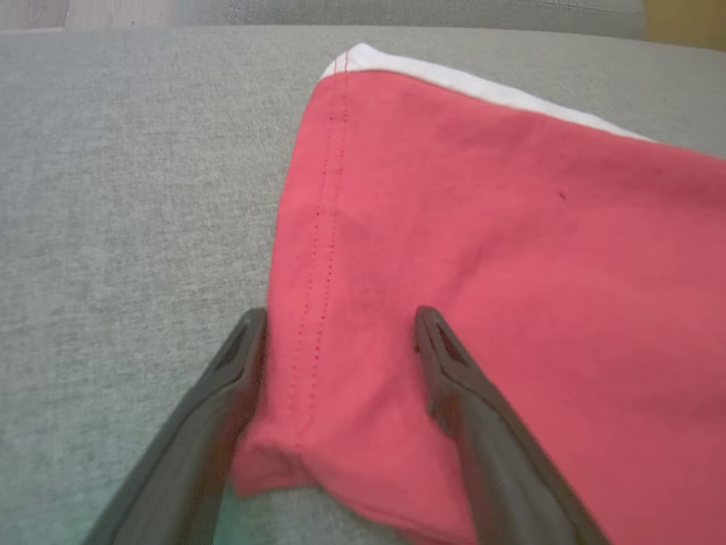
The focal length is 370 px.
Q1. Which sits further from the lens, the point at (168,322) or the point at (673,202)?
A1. the point at (673,202)

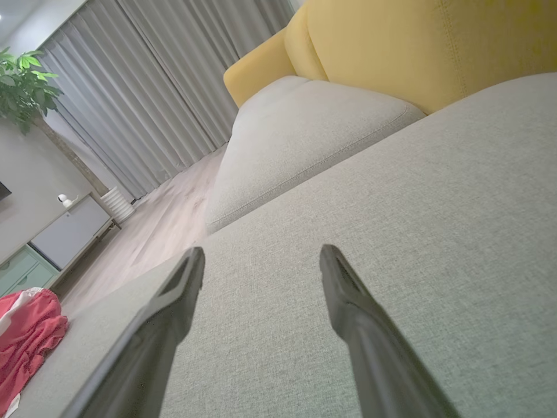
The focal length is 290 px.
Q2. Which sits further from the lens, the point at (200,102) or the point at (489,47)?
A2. the point at (200,102)

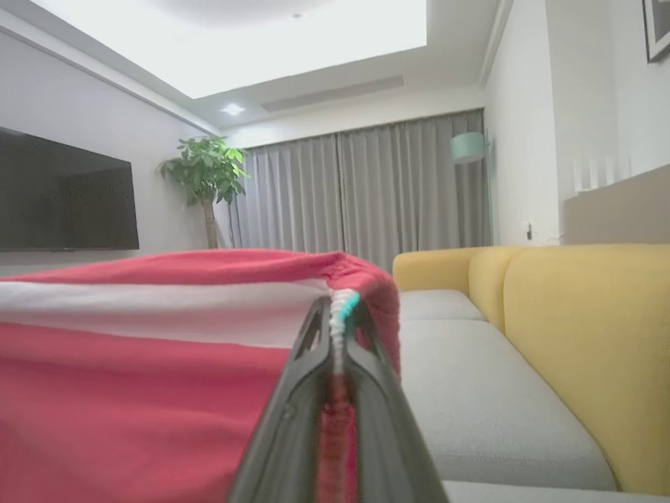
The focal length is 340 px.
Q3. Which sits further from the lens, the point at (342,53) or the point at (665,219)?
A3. the point at (342,53)

